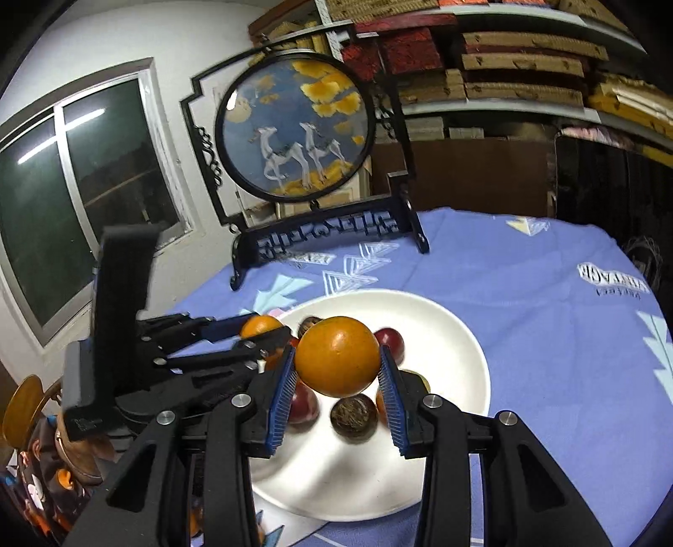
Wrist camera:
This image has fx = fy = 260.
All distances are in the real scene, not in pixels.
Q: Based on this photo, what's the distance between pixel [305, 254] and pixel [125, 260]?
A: approx. 46.8 centimetres
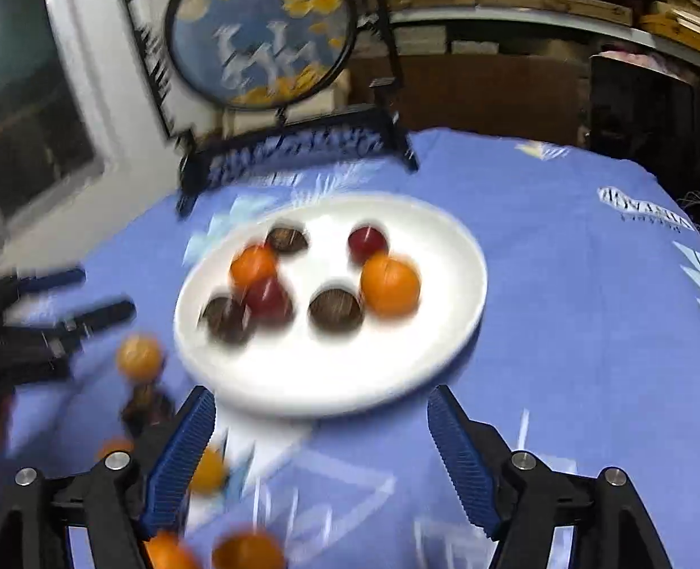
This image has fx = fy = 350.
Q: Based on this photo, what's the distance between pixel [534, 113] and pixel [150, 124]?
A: approx. 147.2 centimetres
